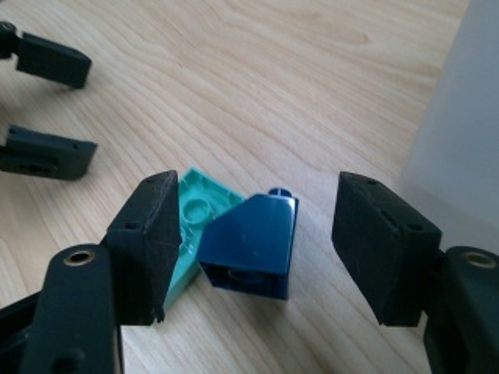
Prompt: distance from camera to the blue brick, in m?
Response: 0.114 metres.

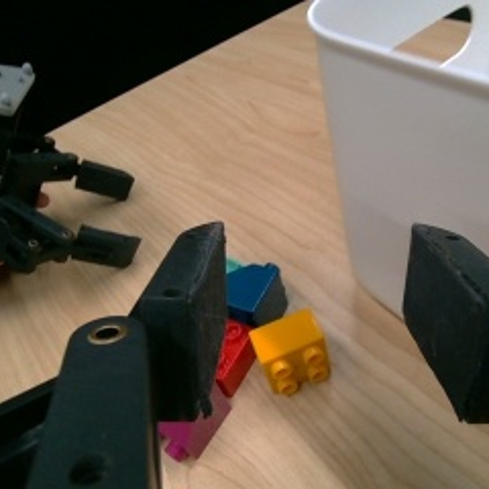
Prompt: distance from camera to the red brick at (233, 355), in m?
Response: 0.218 metres.

